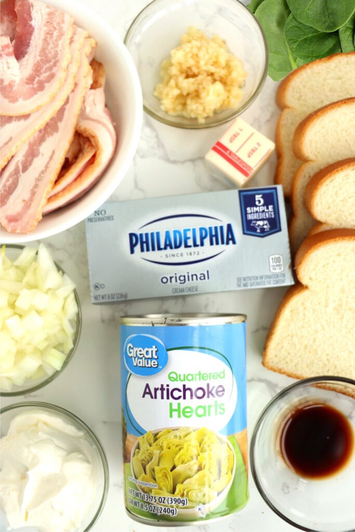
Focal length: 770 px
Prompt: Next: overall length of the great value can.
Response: ~112 millimeters.

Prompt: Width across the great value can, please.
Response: ~66 millimeters.

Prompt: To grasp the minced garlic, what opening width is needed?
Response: ~53 millimeters.

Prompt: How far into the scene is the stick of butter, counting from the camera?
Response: ~468 millimeters.

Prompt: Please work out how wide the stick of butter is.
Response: ~38 millimeters.

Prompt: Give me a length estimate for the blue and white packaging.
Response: ~123 millimeters.

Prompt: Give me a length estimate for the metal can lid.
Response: ~68 millimeters.

